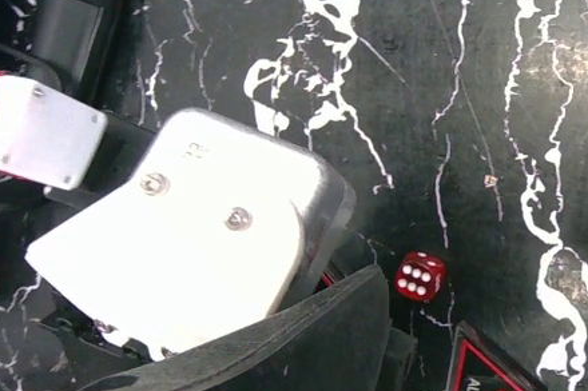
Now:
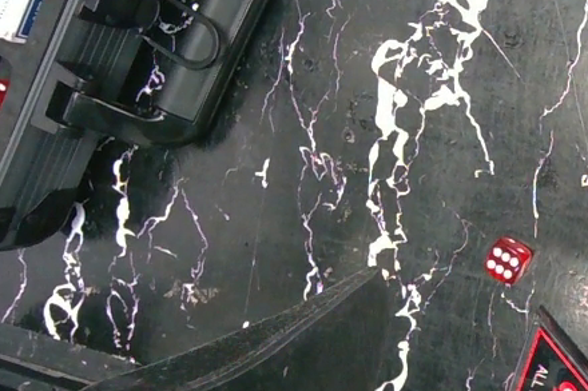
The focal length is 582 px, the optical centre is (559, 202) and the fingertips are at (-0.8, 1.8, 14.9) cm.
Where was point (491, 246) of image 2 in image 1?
[401, 264]
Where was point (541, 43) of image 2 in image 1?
[422, 44]
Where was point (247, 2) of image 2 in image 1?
[89, 36]
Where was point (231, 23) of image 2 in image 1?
[74, 61]
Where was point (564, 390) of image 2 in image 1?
out of view
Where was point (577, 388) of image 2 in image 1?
out of view
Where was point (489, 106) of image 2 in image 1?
[378, 117]
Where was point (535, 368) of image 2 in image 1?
[466, 382]
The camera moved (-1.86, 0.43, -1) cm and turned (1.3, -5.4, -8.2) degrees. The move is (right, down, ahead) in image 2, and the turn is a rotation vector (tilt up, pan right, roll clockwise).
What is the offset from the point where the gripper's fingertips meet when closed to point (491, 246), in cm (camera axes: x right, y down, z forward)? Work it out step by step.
Same point in image 1: (401, 264)
Lens distortion: small
Corrected for the turn = (401, 264) rotated by (-1.3, 5.4, 8.2) degrees = (450, 257)
Disparity in x = 450 − 491 = -41 px
Pixels from centre = 450 − 559 = -109 px
Depth = (focal length × move right − pixels from centre × move ahead) / disparity = (582 × (-1.86) − (-109) × (-1)) / (-41) = (-1082.52 − 109) / (-41) = -1191.52 / (-41) = 29.1 cm
Right of the camera = (x − centre x) × depth / focal length = (491 − 559) × 29.1 / 582 = -3.4 cm
Down from the camera = (y − centre y) × depth / focal length = (246 − 202) × 29.1 / 582 = 2.2 cm
Offset = (right, down, depth) − fingertips = (-3.4, 2.2, 29.1) − (-0.8, 1.8, 14.9) = (-2.6, 0.4, 14.2) cm
Between the fingers? no
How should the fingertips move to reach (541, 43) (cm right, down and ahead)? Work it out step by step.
Same point in image 1: (422, 44)
Lens distortion: small
Corrected for the turn = (422, 44) rotated by (-1.3, 5.4, 8.2) degrees = (502, 47)
Disparity in x = 502 − 541 = -39 px
Pixels from centre = 502 − 559 = -57 px
Depth = (focal length × move right − pixels from centre × move ahead) / disparity = (582 × (-1.86) − (-57) × (-1)) / (-39) = (-1082.52 − 57) / (-39) = -1139.52 / (-39) = 29.2 cm
Right of the camera = (x − centre x) × depth / focal length = (541 − 559) × 29.2 / 582 = -0.9 cm
Down from the camera = (y − centre y) × depth / focal length = (43 − 202) × 29.2 / 582 = -8.0 cm
Offset = (right, down, depth) − fingertips = (-0.9, -8.0, 29.2) − (-0.8, 1.8, 14.9) = (-0.1, -9.8, 14.3) cm
Between the fingers? no
